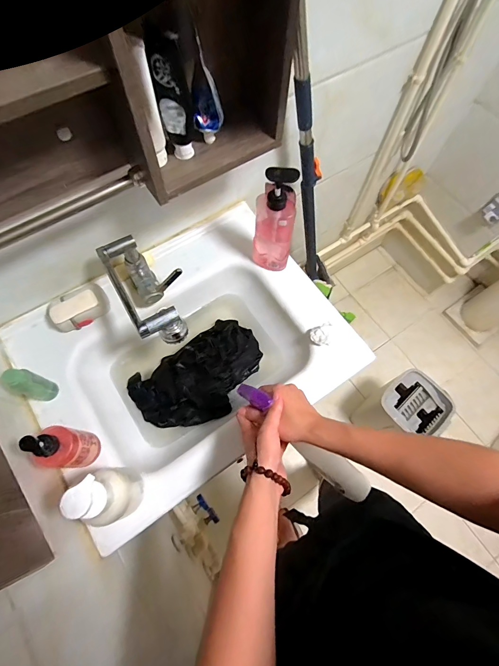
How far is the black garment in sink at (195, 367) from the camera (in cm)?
73.5
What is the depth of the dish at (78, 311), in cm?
67.8
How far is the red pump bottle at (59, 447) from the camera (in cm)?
52.6
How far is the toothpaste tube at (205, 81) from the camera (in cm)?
46.9
